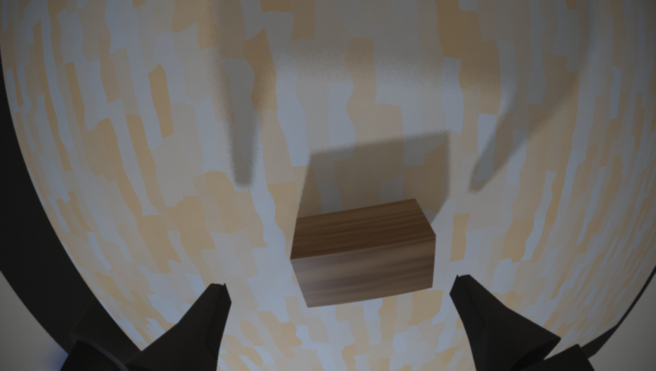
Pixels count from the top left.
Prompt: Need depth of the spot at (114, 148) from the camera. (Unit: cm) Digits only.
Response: 11.4

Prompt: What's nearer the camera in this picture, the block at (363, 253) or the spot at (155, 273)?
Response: block at (363, 253)

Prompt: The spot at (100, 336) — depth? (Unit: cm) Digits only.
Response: 19.4

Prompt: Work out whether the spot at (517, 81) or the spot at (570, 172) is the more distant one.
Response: spot at (570, 172)

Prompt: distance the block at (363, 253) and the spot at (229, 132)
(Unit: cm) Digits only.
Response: 7.6

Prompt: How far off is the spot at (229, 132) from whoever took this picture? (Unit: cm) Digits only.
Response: 11.3

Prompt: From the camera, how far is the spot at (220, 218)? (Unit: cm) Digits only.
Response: 13.2

